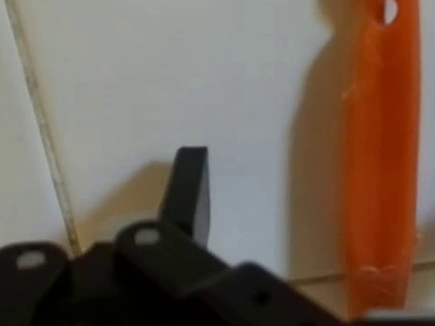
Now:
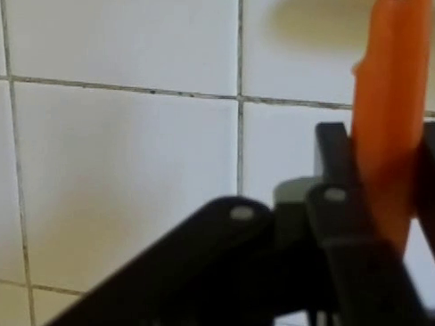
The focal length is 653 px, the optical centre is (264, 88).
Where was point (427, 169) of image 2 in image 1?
on the gripper
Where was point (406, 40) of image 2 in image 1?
moved
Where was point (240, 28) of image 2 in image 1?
out of view
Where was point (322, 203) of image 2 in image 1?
on the gripper
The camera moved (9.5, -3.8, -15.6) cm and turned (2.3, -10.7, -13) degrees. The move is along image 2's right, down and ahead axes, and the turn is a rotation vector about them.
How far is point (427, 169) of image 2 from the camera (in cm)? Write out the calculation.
Match in image 1: it moves with the camera, so can't triangulate
Depth ≈ 15.3 cm
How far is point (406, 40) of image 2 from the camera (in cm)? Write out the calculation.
Match in image 1: it moved, so can't triangulate
Depth ≈ 15.2 cm
